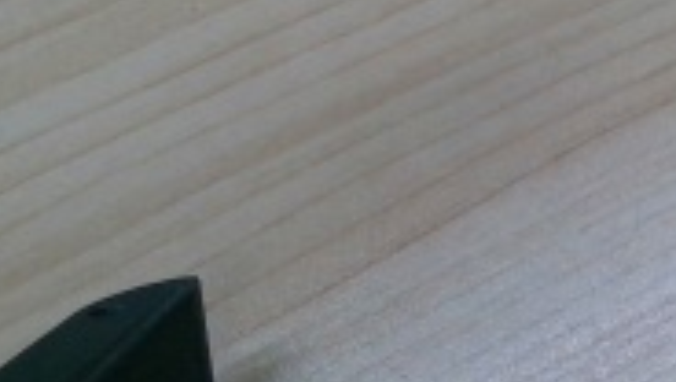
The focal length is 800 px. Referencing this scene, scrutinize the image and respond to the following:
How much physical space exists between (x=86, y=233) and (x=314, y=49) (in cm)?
5.8

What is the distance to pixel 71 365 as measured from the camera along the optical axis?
0.079m

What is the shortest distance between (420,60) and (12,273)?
87 mm

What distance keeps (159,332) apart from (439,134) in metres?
0.084

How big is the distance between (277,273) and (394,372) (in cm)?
2.9

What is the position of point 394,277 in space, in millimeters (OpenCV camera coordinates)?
(10, 15, 143)

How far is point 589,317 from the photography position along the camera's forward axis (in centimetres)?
13.0

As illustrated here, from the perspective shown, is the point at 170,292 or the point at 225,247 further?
the point at 225,247

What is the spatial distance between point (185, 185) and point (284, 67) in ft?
0.107

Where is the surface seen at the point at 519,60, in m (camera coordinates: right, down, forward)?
(0.038, -0.027, 0.164)

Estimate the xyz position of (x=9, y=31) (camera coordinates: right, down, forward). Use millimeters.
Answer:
(-69, -34, 197)

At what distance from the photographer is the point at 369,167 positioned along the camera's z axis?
0.516ft

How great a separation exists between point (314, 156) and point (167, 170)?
2.9 centimetres

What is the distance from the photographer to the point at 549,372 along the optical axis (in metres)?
0.127

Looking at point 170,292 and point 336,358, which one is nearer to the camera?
point 170,292

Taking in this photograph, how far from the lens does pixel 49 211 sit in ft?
0.548

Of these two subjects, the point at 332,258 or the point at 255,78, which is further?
the point at 255,78

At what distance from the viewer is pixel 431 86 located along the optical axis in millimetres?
165

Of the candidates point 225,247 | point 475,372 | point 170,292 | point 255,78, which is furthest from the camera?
point 255,78

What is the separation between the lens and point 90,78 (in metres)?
0.184

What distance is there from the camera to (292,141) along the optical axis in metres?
0.164

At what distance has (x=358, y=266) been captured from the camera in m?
0.146

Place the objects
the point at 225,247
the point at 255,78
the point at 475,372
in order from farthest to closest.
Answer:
the point at 255,78
the point at 225,247
the point at 475,372
